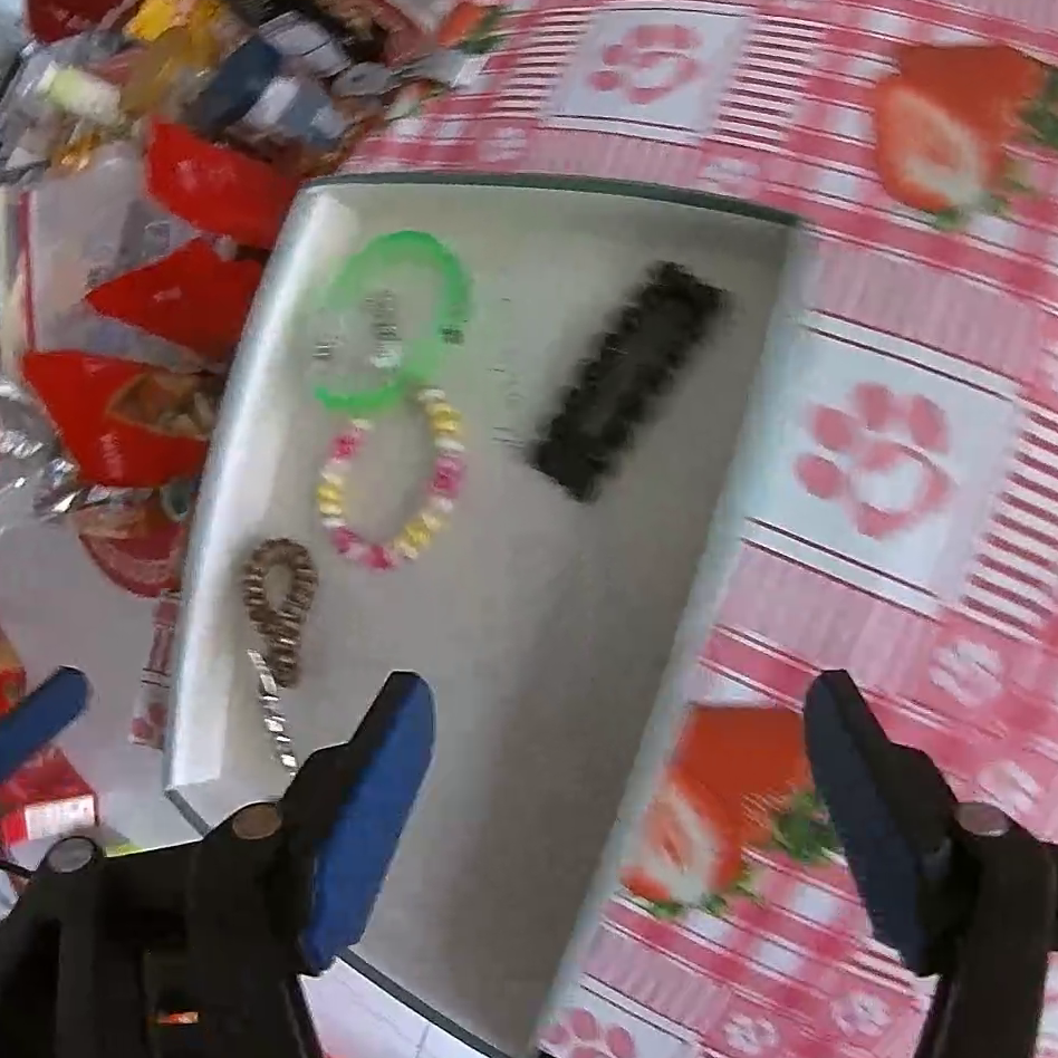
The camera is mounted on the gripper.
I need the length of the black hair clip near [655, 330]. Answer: That's around 79 millimeters.
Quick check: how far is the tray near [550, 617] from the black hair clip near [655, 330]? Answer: 98 millimeters
